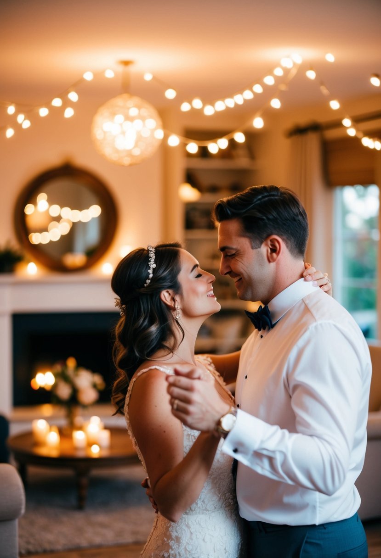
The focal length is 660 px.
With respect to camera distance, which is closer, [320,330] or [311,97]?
[320,330]

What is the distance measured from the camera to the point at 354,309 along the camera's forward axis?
6.21 meters

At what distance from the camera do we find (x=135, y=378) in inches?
75.3

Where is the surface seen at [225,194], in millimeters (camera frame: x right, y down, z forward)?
(361, -866, 6781)

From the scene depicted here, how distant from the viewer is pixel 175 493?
63.5 inches

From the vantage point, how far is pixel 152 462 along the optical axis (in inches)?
67.4

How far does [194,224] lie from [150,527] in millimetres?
3477

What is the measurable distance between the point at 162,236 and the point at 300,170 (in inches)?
61.1

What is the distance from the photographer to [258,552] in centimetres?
181

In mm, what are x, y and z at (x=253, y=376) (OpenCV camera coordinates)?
(172, 267, 1814)

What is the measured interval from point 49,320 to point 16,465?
1464 mm

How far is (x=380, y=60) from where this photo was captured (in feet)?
14.9

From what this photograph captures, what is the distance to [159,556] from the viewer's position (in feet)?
6.48

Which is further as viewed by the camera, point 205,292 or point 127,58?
point 127,58

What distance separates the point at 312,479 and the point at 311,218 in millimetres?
4920

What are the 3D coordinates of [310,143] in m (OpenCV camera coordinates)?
(1.10, -1.24, 6.09)

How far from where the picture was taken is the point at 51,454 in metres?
4.29

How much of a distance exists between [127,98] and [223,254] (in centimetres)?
282

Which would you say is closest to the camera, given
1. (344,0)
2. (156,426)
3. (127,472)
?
(156,426)

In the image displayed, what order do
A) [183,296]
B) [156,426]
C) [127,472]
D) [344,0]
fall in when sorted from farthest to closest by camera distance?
[127,472]
[344,0]
[183,296]
[156,426]

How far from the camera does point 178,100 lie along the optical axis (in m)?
6.14

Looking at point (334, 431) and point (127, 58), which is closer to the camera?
point (334, 431)

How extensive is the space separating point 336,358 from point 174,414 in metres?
0.41
